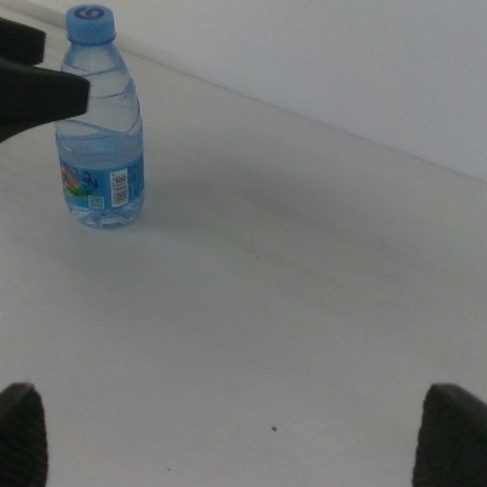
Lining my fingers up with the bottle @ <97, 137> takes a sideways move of 8.2 centimetres left.
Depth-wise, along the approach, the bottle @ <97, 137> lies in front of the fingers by 35.9 centimetres.
